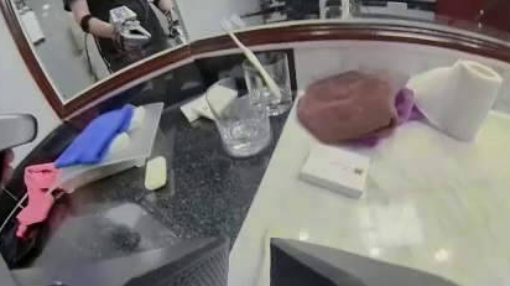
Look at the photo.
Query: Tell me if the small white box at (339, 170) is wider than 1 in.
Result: yes
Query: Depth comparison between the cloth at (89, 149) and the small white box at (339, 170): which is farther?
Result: the cloth
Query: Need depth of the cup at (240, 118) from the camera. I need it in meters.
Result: about 0.236 m
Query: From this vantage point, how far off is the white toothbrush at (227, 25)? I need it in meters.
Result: about 0.313 m
